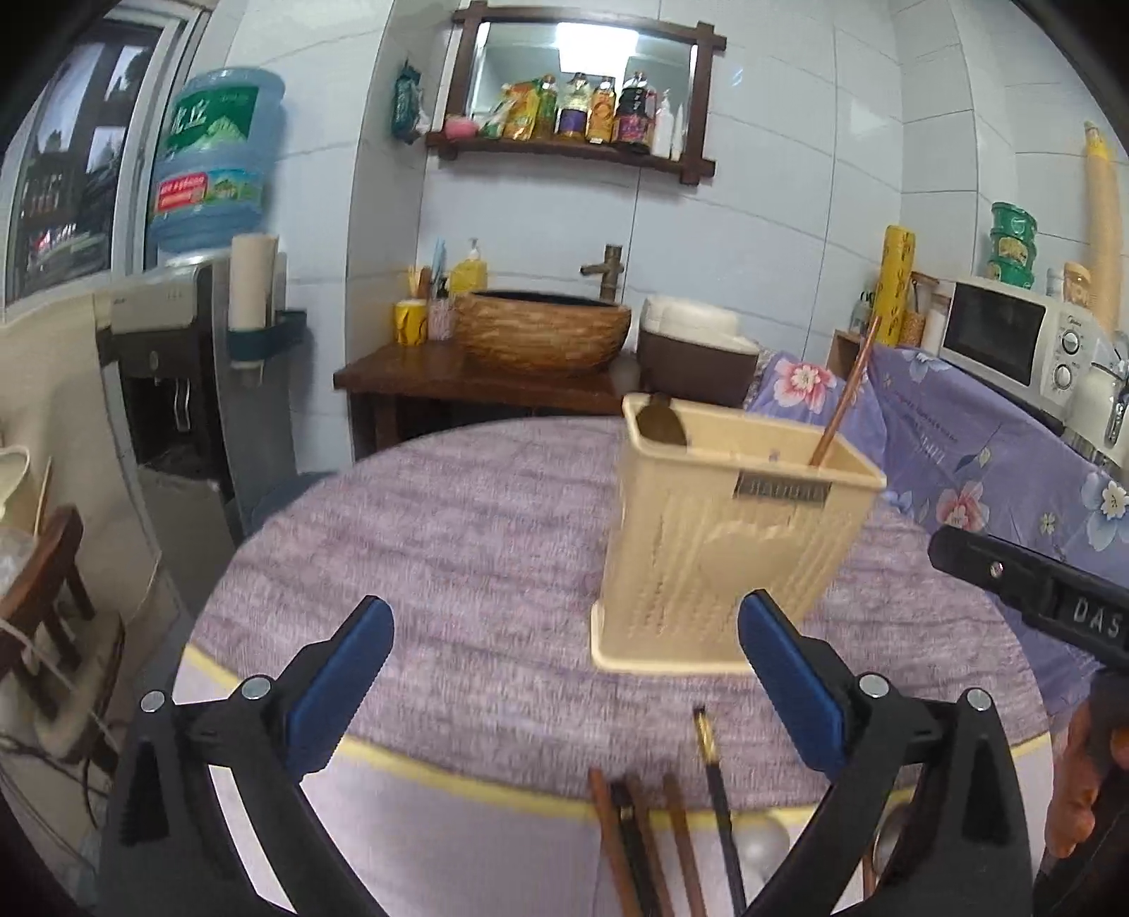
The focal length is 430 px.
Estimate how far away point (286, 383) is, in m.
0.813
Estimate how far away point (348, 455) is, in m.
0.903
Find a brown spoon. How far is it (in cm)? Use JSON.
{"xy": [664, 422], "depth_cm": 23.5}
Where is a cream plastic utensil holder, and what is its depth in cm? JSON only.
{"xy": [713, 544], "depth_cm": 20.0}
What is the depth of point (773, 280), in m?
1.070
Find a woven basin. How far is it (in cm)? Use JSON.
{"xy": [544, 339], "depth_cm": 75.8}
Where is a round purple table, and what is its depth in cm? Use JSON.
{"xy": [438, 537], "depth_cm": 35.1}
